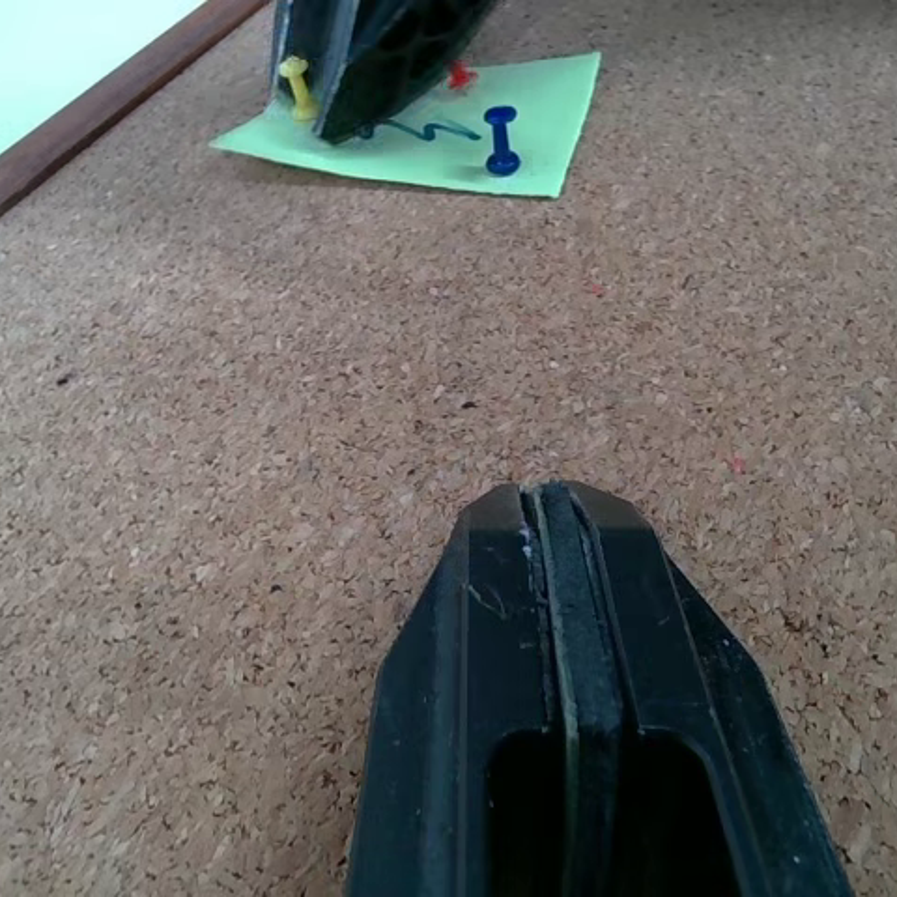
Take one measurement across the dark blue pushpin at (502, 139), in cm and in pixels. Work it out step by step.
Physical span ~ 1.4 cm
Edges: (501, 107), (504, 176)
Apparent span = sqrt((504 - 501)**2 + (176 - 107)**2) = 69 px
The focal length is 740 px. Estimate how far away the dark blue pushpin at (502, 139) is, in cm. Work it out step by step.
Distance = focal length * physical span / apparent span = 740 * 1.4 / 69 = 15.0 cm
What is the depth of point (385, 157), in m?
0.17
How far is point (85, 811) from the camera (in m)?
0.09
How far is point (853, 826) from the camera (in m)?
0.08
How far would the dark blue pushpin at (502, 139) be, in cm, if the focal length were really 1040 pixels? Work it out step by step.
Distance = focal length * physical span / apparent span = 1040 * 1.4 / 69 = 21.1 cm
